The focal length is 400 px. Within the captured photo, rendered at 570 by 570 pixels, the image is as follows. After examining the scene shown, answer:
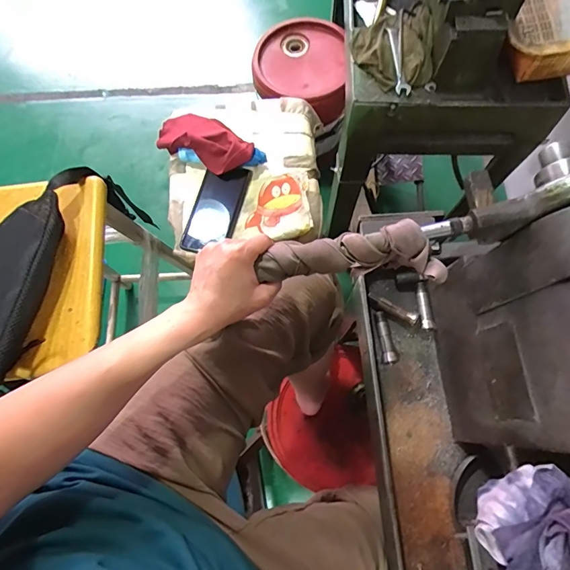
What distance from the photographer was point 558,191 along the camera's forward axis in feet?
1.184

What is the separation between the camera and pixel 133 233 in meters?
0.813

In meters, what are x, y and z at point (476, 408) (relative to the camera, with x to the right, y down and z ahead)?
(0.232, 0.149, 0.486)

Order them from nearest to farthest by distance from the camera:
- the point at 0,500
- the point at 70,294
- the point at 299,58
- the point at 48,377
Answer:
the point at 0,500 → the point at 48,377 → the point at 70,294 → the point at 299,58

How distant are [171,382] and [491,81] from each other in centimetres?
72.5

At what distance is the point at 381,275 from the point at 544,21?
1.876 feet

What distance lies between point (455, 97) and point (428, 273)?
0.475 metres

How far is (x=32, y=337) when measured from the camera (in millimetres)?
540

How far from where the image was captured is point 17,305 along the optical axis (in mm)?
513

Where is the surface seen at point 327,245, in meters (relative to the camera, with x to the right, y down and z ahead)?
(0.041, -0.039, 0.391)

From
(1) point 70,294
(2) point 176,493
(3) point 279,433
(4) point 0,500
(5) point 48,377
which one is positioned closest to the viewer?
(4) point 0,500

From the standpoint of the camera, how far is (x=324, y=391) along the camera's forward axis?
775 mm

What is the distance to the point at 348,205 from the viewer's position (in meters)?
0.993

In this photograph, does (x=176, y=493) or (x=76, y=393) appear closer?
(x=76, y=393)

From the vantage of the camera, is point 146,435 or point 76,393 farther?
point 146,435

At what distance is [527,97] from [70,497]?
0.880 meters

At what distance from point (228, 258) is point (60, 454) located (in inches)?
8.18

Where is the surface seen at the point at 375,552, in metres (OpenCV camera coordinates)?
(0.129, 0.381, 0.572)

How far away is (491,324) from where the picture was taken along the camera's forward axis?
17.64 inches

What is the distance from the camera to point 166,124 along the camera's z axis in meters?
0.720

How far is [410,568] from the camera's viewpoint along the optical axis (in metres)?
0.502

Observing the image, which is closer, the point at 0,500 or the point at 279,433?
the point at 0,500

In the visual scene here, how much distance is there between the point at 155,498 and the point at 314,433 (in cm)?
55.5
